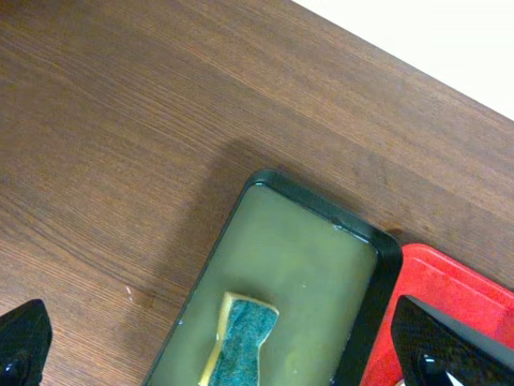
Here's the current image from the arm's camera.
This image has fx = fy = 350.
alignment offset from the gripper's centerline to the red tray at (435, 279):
Right by 25.1 centimeters and down by 19.9 centimeters
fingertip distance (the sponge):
26.2 centimeters
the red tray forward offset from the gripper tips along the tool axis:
25.3 centimeters
